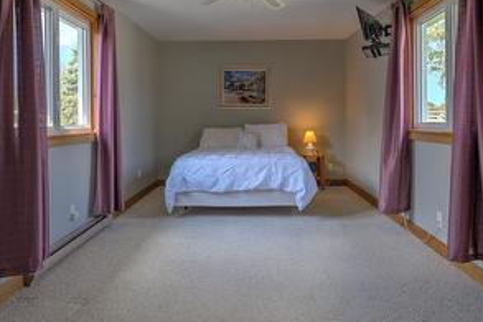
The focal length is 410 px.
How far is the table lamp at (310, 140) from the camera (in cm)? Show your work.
Endpoints: (310, 129), (310, 155)
Real span ≈ 39.5 cm
Apparent span = 155 − 129 = 26 px
Depth = focal length × real span ÷ apparent span = 410 × 39.5 ÷ 26 = 622.9 cm
